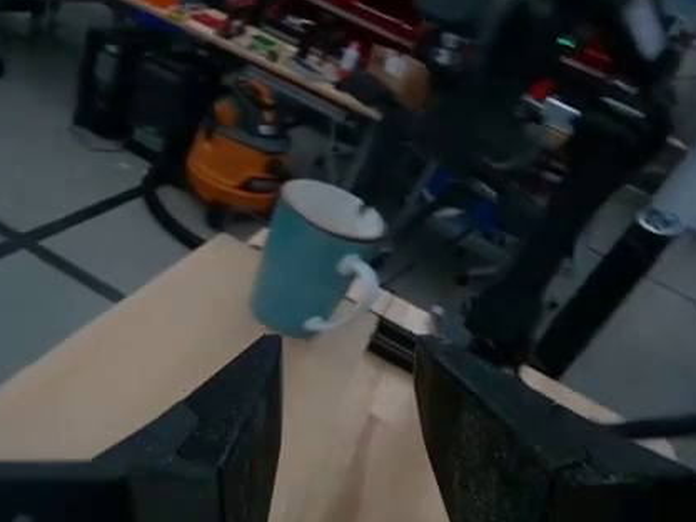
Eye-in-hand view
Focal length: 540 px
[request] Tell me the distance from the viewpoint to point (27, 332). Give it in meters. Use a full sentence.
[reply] In camera coordinates, point (27, 332) has a depth of 1.59m.
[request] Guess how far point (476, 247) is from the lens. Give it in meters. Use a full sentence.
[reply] From where the picture was taken, point (476, 247) is about 3.11m away.
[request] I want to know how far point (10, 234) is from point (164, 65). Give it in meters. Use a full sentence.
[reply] The Euclidean distance from point (10, 234) to point (164, 65) measures 1.18m.
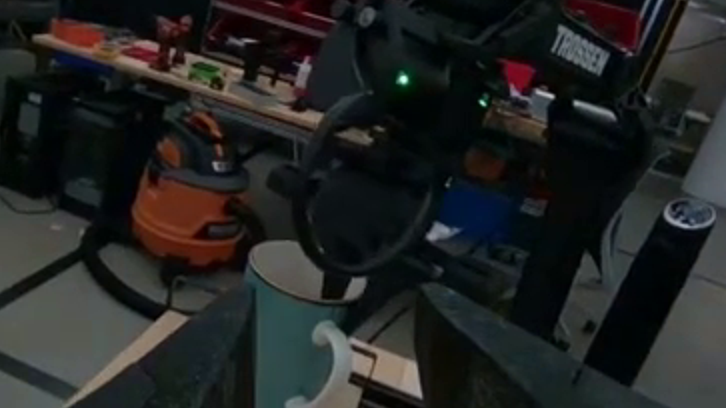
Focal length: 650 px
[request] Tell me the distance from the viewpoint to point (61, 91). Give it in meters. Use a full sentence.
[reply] In camera coordinates, point (61, 91) has a depth of 2.74m.
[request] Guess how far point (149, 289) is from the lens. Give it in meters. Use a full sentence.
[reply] From where the picture was taken, point (149, 289) is about 2.48m away.
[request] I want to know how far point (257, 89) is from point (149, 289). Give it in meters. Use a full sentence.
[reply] The Euclidean distance from point (257, 89) to point (149, 289) measures 1.12m.
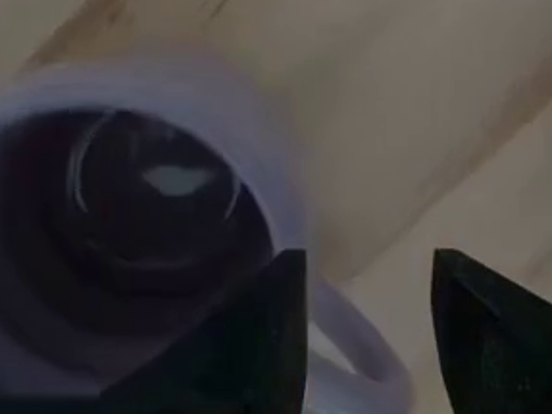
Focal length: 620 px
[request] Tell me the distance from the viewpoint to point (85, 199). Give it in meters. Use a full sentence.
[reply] In camera coordinates, point (85, 199) has a depth of 0.23m.
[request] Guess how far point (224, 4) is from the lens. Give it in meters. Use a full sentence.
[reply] From where the picture was taken, point (224, 4) is about 0.21m away.
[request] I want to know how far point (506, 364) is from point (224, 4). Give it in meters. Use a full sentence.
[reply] The Euclidean distance from point (506, 364) to point (224, 4) measures 0.17m.
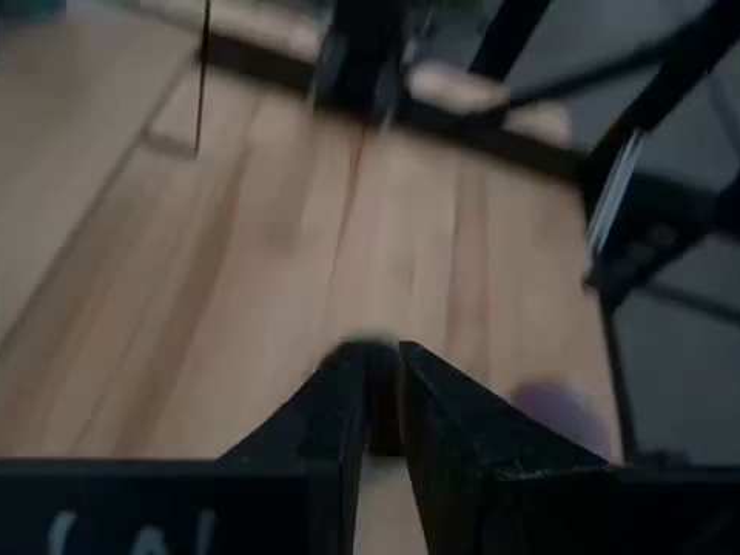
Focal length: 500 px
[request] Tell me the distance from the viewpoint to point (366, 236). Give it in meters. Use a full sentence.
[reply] In camera coordinates, point (366, 236) has a depth of 0.58m.
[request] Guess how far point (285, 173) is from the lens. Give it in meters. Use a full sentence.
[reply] From where the picture was taken, point (285, 173) is about 0.60m away.
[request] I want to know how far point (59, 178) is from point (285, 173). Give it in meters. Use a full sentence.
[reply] The Euclidean distance from point (59, 178) to point (285, 173) measures 0.30m.
